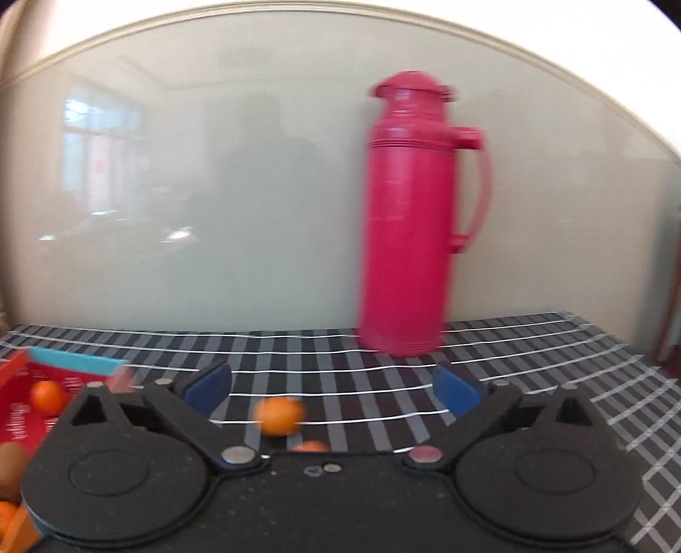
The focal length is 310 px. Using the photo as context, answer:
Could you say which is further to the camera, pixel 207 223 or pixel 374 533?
pixel 207 223

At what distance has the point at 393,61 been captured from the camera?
0.414m

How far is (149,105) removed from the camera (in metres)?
0.387

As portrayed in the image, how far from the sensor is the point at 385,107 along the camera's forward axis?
370 millimetres

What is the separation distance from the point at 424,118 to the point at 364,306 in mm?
271

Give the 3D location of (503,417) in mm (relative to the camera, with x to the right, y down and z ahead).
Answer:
(44, 33, 68)

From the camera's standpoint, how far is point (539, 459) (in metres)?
0.047

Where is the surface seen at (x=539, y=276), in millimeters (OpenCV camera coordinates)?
(425, -26, 556)

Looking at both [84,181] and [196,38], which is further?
[84,181]

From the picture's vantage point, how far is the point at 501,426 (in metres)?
0.068

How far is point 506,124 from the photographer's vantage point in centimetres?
46.2

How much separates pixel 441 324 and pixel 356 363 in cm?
13.6

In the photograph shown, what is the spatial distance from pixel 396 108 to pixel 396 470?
41.4 centimetres

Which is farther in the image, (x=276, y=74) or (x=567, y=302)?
(x=567, y=302)

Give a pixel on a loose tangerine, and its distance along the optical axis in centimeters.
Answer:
(279, 417), 25.5 centimeters

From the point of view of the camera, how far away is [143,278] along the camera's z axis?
0.466 meters

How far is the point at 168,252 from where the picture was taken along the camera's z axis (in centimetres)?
46.2

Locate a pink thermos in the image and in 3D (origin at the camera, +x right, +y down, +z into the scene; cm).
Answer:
[409,221], at (9.4, -8.4, 38.1)

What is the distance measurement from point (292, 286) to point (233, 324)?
119 mm
